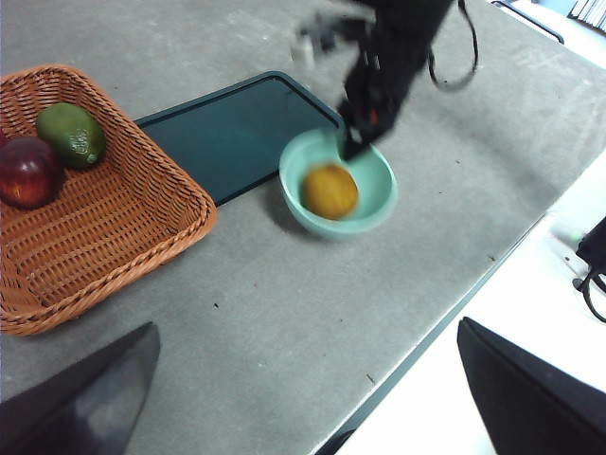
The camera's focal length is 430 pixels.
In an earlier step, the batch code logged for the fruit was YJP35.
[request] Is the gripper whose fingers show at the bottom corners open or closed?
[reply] The gripper is open.
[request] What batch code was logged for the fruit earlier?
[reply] The batch code logged for the fruit was YJP35.
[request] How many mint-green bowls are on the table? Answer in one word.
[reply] One
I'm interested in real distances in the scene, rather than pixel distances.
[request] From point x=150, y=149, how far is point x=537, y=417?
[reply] 41.8 centimeters
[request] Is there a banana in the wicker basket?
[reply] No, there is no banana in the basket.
